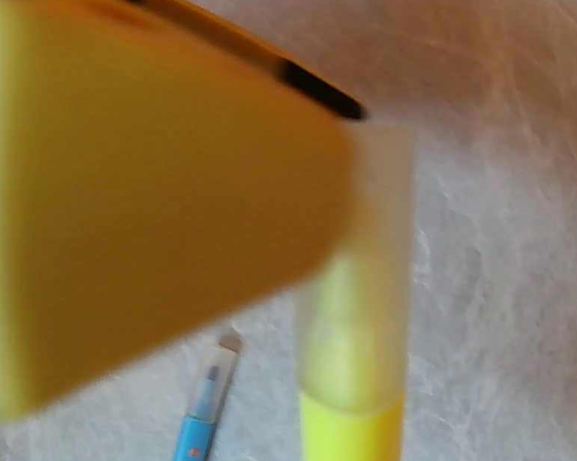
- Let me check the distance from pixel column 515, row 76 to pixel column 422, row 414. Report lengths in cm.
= 15.7
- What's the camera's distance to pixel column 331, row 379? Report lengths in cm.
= 6.0
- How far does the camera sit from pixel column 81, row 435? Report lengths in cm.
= 27.1
